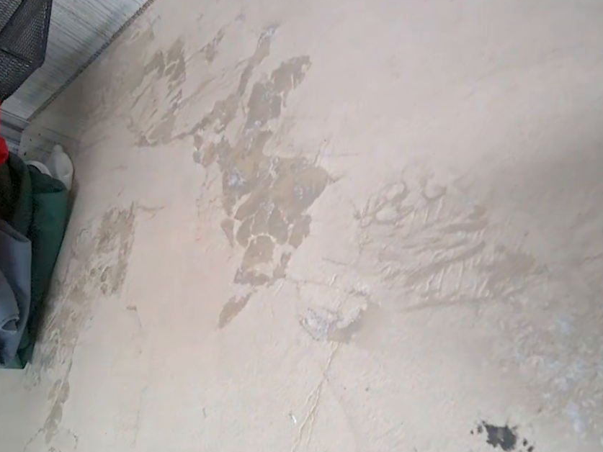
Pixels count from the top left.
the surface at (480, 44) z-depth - 23 cm.
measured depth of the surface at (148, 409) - 35 cm.
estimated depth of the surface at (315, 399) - 24 cm.
